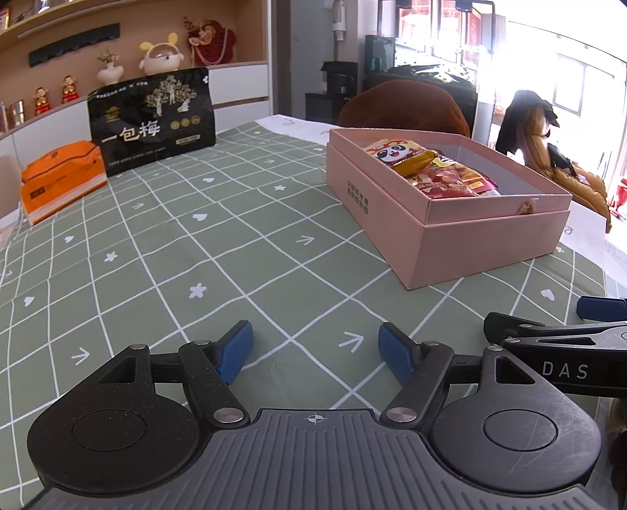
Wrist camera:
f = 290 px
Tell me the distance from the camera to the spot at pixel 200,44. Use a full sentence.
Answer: The spot at pixel 200,44 sits 116.8 centimetres from the camera.
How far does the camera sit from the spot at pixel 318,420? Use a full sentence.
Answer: The image puts the spot at pixel 318,420 at a depth of 5.9 centimetres.
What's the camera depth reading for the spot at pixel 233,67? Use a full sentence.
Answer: The spot at pixel 233,67 has a depth from the camera of 114.6 centimetres.
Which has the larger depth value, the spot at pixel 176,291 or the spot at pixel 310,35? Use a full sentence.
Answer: Of the pair the spot at pixel 176,291 and the spot at pixel 310,35, the one farther out is the spot at pixel 310,35.
